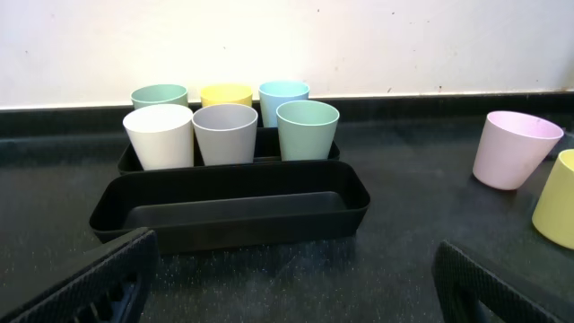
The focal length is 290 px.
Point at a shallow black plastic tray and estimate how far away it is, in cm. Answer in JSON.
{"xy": [267, 152], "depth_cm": 41.3}
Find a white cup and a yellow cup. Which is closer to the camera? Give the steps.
White cup: at (148, 119), depth ≈ 34.4 cm
Yellow cup: at (220, 93), depth ≈ 42.1 cm
Depths: 34.4 < 42.1
Closer to the camera: white cup
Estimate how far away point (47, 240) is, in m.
0.288
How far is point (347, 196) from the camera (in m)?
0.335
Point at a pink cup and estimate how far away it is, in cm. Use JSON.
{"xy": [521, 135], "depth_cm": 32.7}
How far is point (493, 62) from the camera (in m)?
0.519
